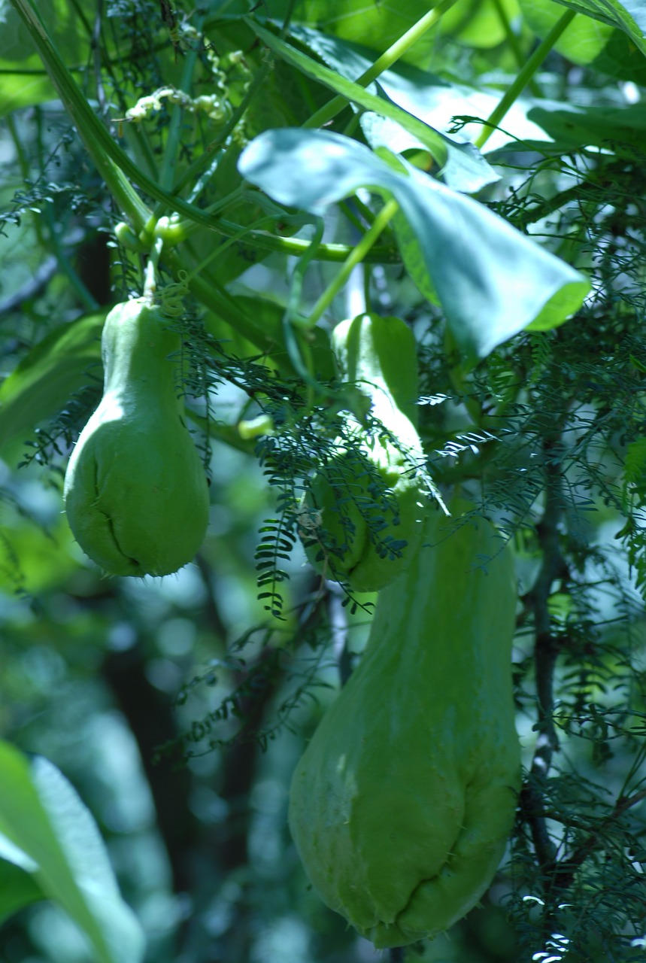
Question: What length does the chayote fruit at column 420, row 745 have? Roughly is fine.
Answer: 0.18 meters.

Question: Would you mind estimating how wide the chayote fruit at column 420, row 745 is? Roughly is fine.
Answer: 0.08 meters.

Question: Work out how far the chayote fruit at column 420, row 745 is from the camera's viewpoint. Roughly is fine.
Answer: 0.61 meters.

